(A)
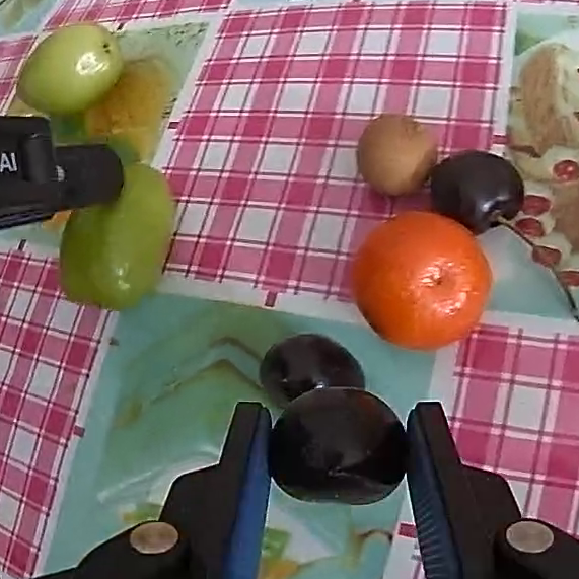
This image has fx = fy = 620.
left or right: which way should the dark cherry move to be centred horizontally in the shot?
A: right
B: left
B
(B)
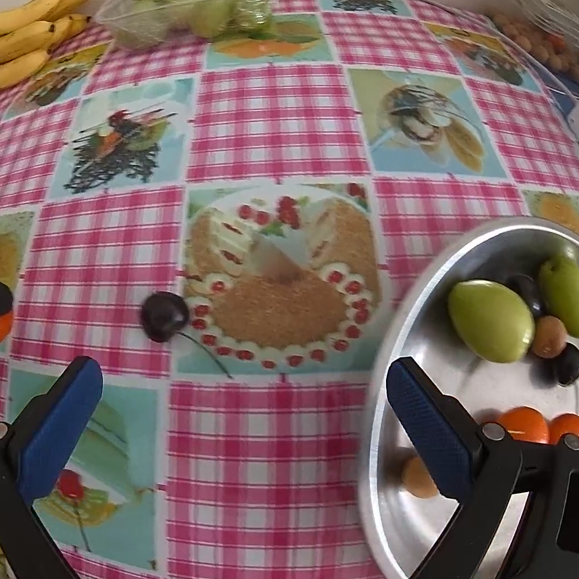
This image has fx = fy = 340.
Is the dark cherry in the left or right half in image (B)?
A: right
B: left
B
